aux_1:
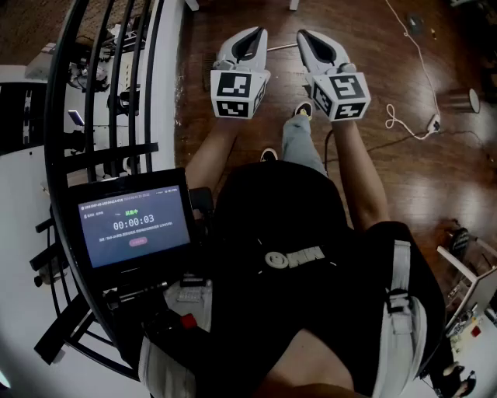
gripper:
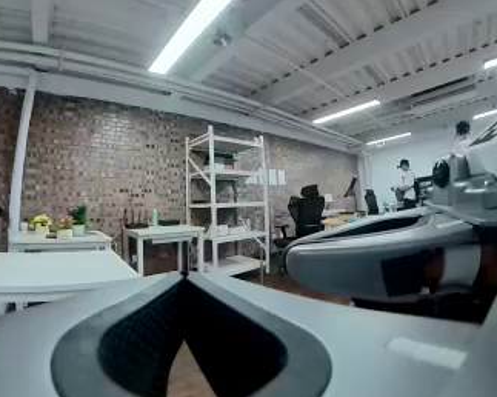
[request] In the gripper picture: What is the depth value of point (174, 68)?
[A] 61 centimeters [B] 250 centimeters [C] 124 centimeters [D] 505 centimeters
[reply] [B]
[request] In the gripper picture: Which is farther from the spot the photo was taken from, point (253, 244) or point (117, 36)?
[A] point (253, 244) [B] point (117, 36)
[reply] [A]
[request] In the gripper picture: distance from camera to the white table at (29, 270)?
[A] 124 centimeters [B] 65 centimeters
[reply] [B]
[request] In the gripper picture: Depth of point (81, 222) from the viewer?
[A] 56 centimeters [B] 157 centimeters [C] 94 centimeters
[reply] [B]
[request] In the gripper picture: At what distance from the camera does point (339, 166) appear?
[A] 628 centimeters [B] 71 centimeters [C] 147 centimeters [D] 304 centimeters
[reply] [A]
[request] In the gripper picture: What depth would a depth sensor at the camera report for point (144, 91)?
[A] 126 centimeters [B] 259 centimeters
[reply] [B]
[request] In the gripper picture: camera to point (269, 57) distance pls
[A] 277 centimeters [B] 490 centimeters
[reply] [A]
